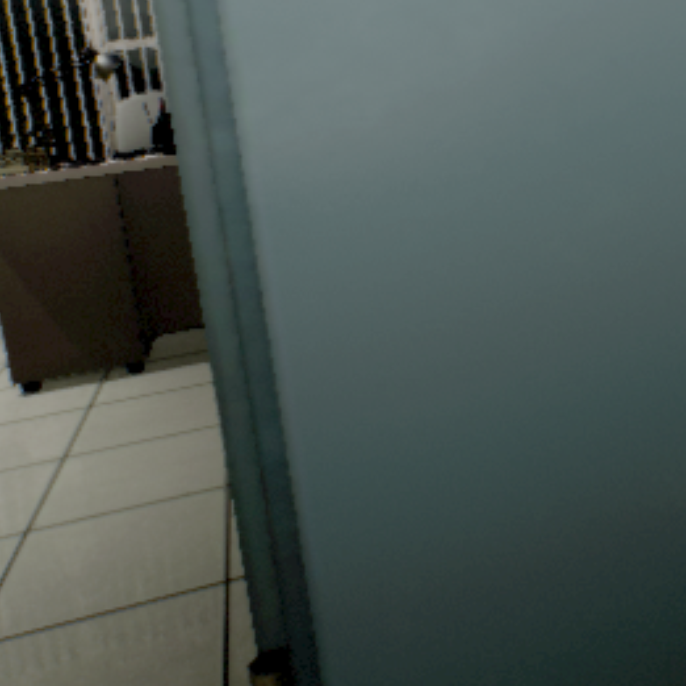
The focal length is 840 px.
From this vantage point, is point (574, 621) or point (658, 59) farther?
point (574, 621)

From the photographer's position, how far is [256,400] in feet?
2.63

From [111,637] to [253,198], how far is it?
140cm

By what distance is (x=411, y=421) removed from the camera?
75 centimetres

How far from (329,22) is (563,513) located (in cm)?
48

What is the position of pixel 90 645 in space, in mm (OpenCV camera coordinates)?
(-465, 558, 1854)

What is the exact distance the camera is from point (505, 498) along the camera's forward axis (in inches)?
30.3

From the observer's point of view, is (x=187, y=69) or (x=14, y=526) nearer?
(x=187, y=69)

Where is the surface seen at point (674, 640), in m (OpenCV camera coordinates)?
(0.32, 0.27, 0.82)

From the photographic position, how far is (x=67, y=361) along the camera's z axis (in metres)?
3.65

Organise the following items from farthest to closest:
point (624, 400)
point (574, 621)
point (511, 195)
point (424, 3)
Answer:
point (574, 621) > point (624, 400) > point (511, 195) > point (424, 3)

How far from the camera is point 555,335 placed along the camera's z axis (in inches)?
28.8

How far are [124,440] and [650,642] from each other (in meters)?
2.35

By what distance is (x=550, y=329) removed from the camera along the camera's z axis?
2.40ft

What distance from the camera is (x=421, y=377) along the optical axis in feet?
2.42

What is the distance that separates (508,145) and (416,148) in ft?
0.26

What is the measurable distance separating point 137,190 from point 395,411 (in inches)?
119

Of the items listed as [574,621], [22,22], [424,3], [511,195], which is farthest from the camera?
[22,22]

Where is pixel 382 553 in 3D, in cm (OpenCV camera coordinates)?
(4, 17, 78)

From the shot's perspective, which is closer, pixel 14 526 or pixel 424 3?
pixel 424 3

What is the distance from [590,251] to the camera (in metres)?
0.71

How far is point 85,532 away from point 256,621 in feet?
5.13

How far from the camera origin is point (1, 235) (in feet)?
11.5
